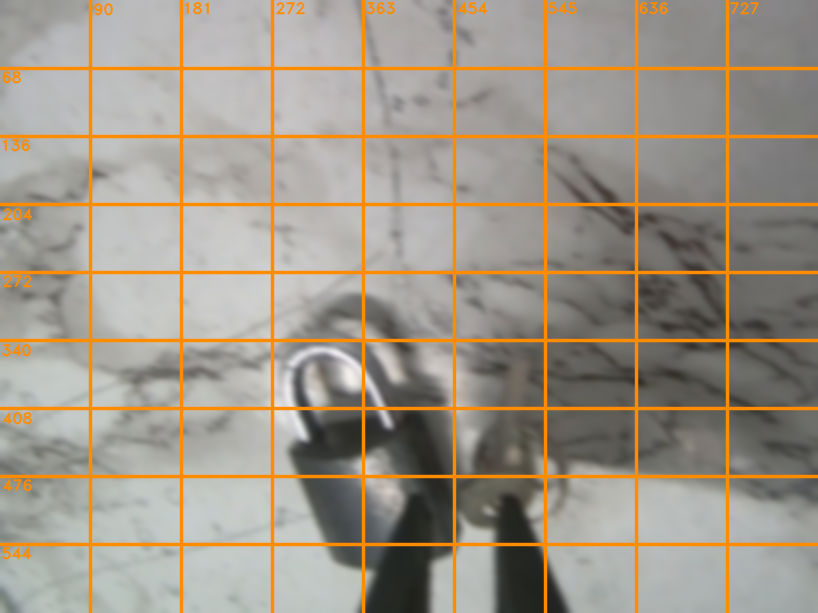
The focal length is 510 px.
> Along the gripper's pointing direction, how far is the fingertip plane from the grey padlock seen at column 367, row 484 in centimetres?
1.1 centimeters
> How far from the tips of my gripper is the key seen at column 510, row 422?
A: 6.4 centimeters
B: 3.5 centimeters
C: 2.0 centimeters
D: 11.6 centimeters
C: 2.0 centimeters
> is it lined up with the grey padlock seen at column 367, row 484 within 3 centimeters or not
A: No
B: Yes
B: Yes
